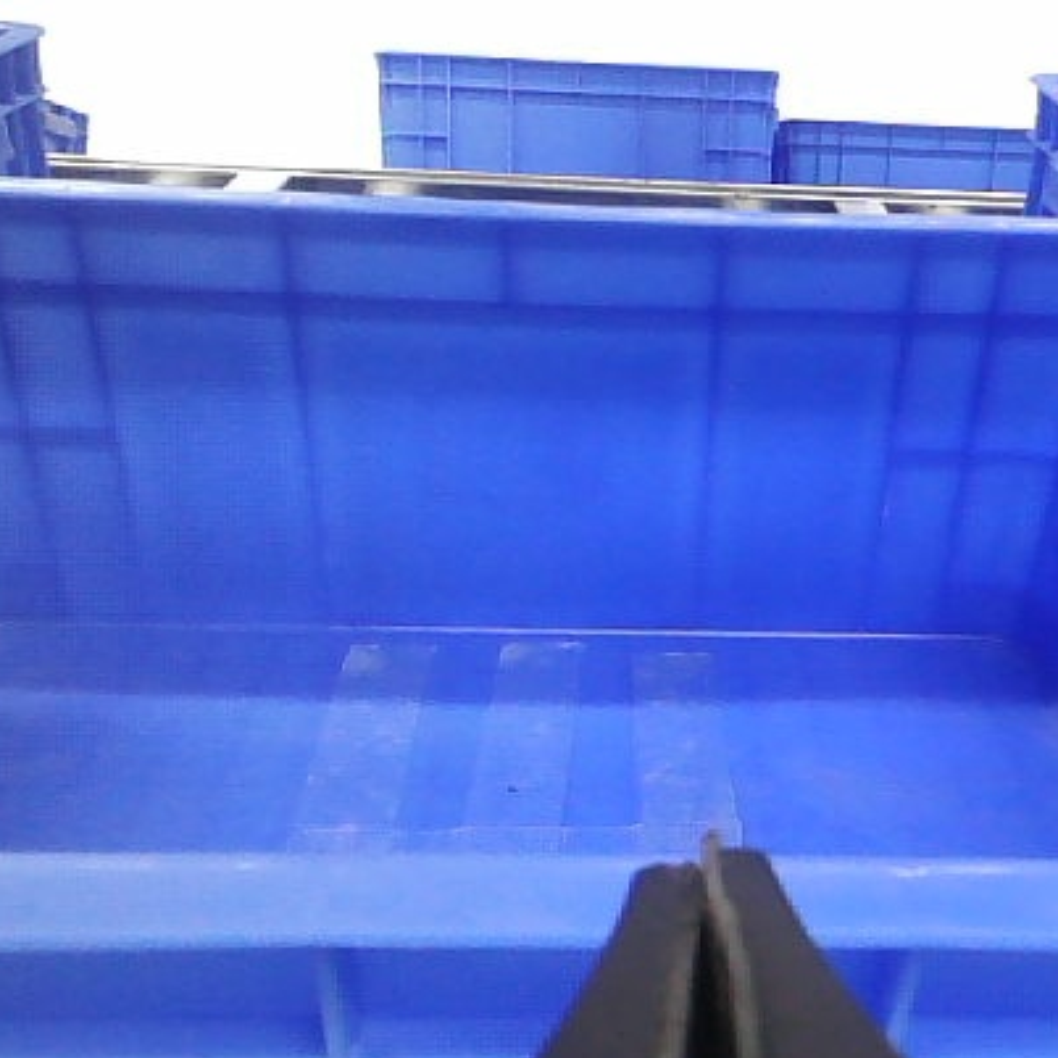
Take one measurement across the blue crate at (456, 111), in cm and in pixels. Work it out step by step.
Real span ≈ 42.7 cm
Edge pixels: (382, 109), (774, 128)
Span in the image = sqrt((774 - 382)^2 + (128 - 109)^2) = 392 px
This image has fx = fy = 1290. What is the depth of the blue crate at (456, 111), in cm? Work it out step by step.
Depth = focal length * real span / span in the image = 1290 * 42.7 / 392 = 140.5 cm
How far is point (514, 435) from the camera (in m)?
0.448
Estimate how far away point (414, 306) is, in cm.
42.3
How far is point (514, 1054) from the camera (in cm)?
16.1
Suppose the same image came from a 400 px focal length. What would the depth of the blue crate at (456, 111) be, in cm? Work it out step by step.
Depth = focal length * real span / span in the image = 400 * 42.7 / 392 = 43.6 cm
